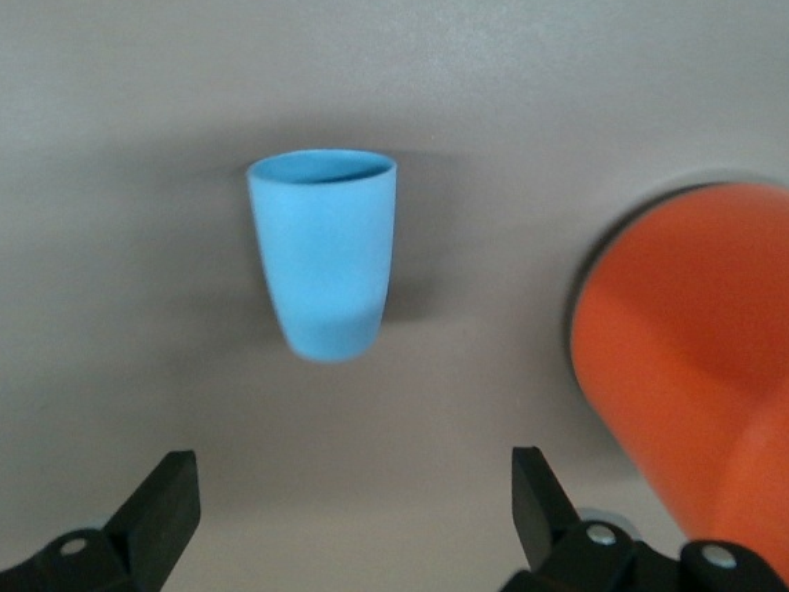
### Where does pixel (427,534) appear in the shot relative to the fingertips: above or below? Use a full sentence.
Pixel (427,534) appears below the fingertips in the shot.

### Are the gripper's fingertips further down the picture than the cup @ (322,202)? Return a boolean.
True.

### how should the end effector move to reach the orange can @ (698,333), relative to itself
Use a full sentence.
I can touch the orange can @ (698,333) with my fingertips by moving 14.1cm right, 2.3cm up and 6.2cm forward.

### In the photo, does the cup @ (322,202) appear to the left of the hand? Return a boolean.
True

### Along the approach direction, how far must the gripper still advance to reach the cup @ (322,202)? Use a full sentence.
Measured along the approach axis, the fingertips are short of the cup @ (322,202) by 10.5cm.

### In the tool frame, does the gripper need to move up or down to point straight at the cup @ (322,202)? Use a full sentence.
For pointing at the cup @ (322,202), the required vertical shift in the gripper's frame is up.

